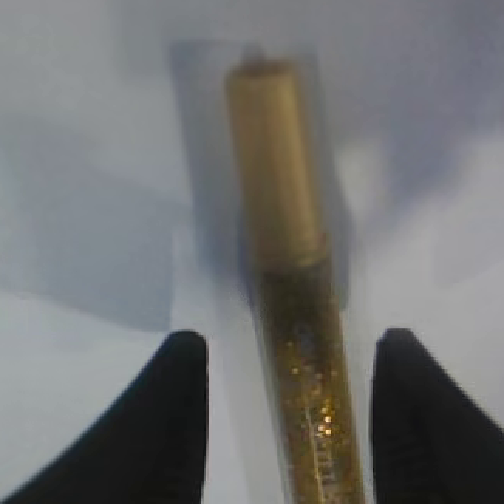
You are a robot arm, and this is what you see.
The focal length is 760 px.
The tube at pixel (300, 350) — depth? 12.7 cm
